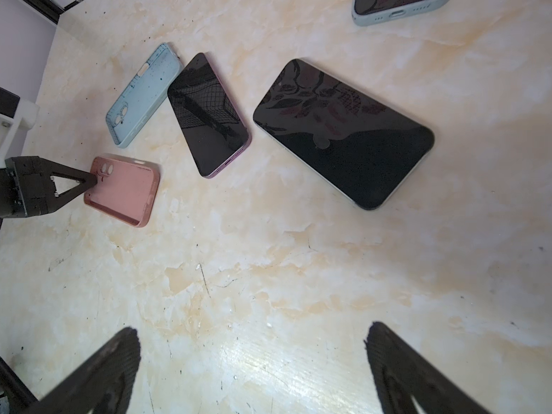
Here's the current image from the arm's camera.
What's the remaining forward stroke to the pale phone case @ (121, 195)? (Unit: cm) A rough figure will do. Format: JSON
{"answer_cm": 24}

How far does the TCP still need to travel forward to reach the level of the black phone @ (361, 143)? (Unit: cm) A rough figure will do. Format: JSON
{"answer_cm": 13}

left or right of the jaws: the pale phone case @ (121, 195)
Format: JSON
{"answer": "left"}

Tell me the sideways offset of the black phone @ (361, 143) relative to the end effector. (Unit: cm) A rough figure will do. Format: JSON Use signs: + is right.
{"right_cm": 9}

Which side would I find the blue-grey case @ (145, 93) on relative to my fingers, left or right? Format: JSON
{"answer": "left"}

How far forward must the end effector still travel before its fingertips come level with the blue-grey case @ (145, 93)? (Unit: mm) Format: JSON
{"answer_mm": 323}

